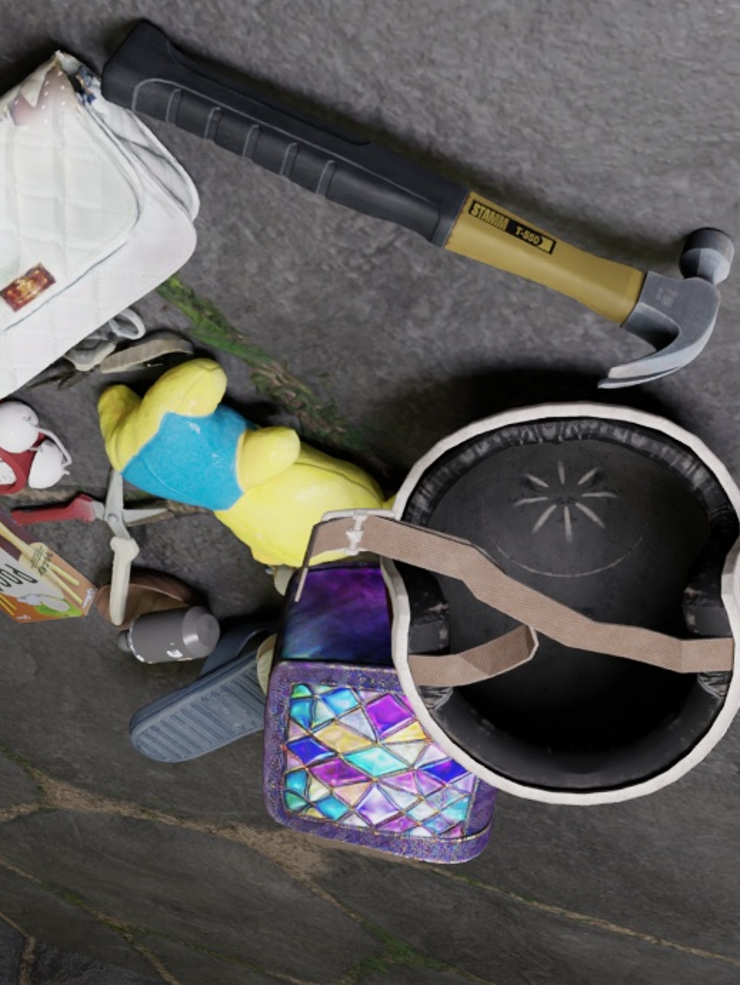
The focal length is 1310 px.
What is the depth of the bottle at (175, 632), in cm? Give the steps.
Edges: (118, 641), (220, 630)
Physical size across the view: about 9.2 cm
Apparent size = sqrt((220 - 118)^2 + (641 - 630)^2) = 103 px
Distance = focal length * physical size / apparent size = 1310 * 9.2 / 103 = 117.0 cm
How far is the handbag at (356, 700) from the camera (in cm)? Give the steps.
Edges: (374, 562), (376, 850)
Physical size across the view: about 21.8 cm
Apparent size = sqrt((376 - 374)^2 + (850 - 562)^2) = 288 px
Distance = focal length * physical size / apparent size = 1310 * 21.8 / 288 = 99.2 cm
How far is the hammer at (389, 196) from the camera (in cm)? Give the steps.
Edges: (103, 88), (720, 311)
Physical size across the view: about 33.2 cm
Apparent size = sqrt((720 - 103)^2 + (311 - 88)^2) = 656 px
Distance = focal length * physical size / apparent size = 1310 * 33.2 / 656 = 66.3 cm
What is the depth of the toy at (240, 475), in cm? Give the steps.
Edges: (100, 394), (308, 545)
Physical size across the view: about 18.5 cm
Apparent size = sqrt((308 - 100)^2 + (545 - 394)^2) = 257 px
Distance = focal length * physical size / apparent size = 1310 * 18.5 / 257 = 94.3 cm
